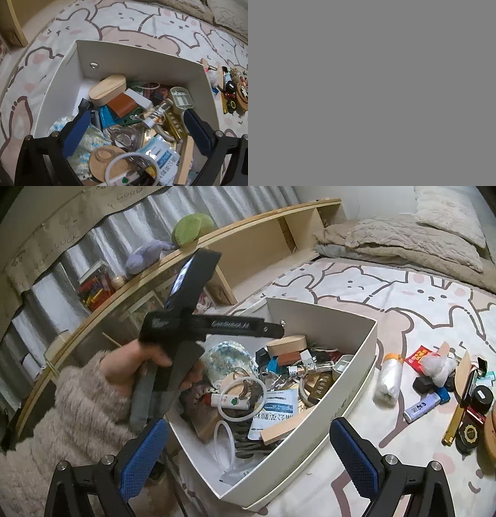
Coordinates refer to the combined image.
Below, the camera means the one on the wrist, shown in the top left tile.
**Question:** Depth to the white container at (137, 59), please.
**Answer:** About 8.4 inches.

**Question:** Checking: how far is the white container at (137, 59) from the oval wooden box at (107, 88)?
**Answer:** About 3.1 inches.

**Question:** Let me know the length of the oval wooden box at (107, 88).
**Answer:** About 3.4 inches.

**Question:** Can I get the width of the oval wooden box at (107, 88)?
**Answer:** About 1.8 inches.

